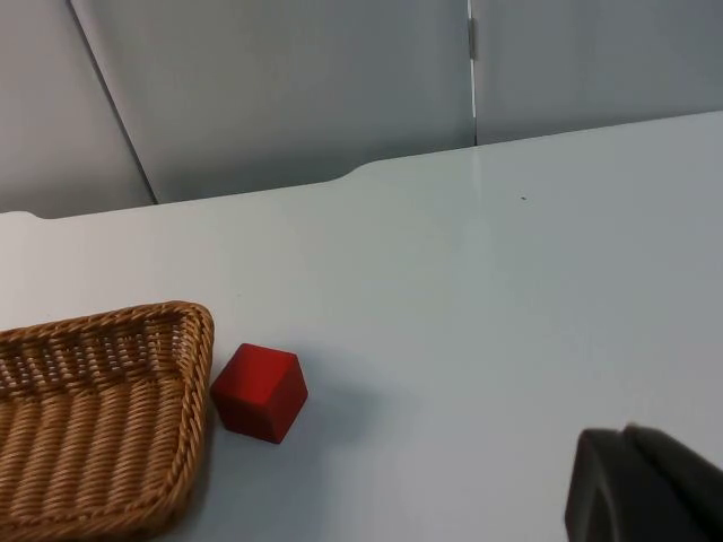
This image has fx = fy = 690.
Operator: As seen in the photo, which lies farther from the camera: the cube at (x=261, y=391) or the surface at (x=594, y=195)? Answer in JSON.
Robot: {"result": "surface at (x=594, y=195)"}
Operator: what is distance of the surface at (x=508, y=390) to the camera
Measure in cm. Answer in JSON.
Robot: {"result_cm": 52.0}
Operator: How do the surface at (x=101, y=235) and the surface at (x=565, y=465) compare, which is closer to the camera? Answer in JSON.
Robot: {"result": "surface at (x=565, y=465)"}
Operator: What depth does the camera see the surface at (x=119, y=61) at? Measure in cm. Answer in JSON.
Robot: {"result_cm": 75.4}
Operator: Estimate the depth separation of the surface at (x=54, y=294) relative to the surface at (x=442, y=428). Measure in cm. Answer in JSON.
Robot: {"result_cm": 19.1}
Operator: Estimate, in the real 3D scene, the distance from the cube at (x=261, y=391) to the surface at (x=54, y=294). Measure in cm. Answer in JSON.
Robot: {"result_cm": 31.8}
